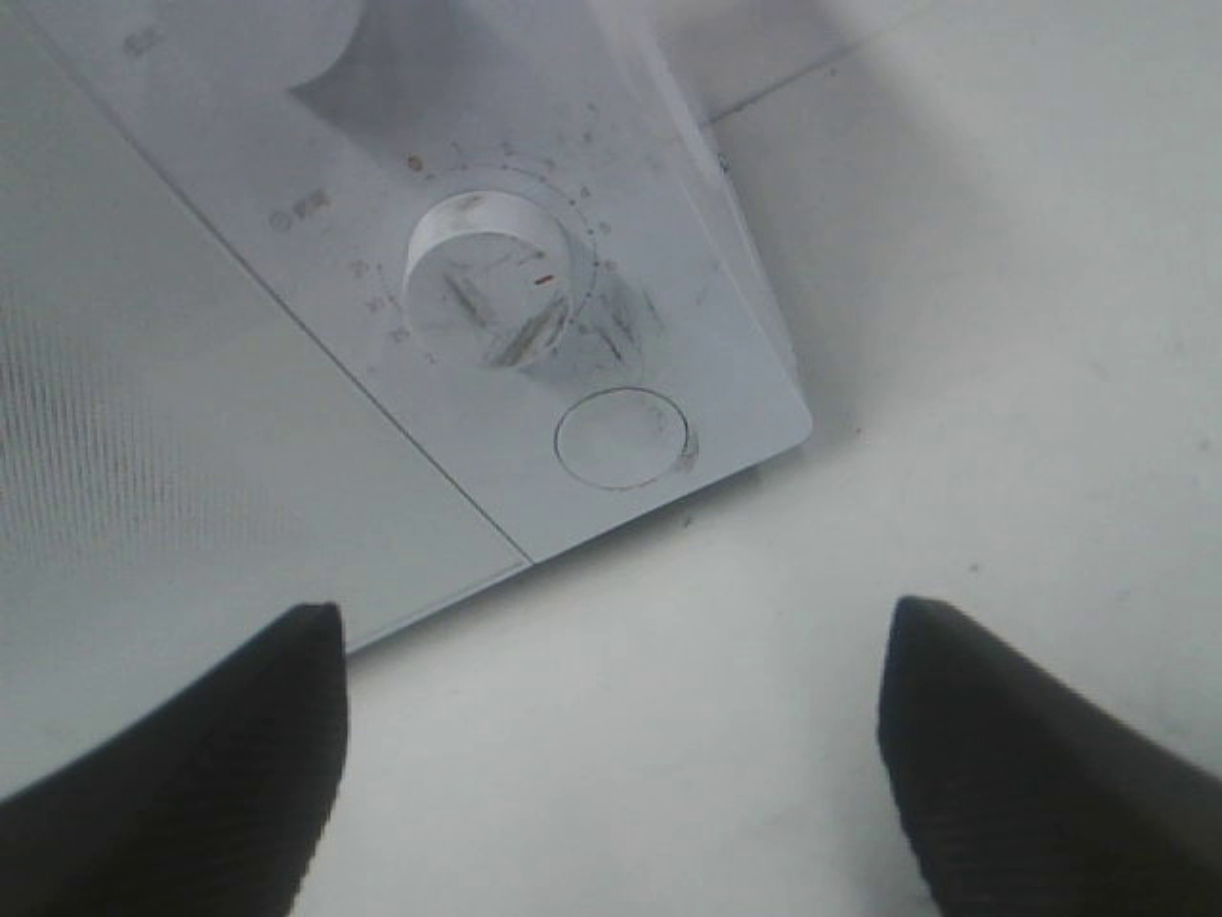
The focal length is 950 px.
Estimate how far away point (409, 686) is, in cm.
30.4
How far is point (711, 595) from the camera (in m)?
0.266
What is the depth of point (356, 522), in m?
0.267
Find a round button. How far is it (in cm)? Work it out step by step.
Pixel: (621, 438)
Opposite edges: (556, 438), (688, 438)
Size in pixels = 688 - 556 = 132 px
Actual size ~ 3.5 cm
Depth = focal length * actual size / size in pixels = 950 * 3.5 / 132 = 25.2 cm
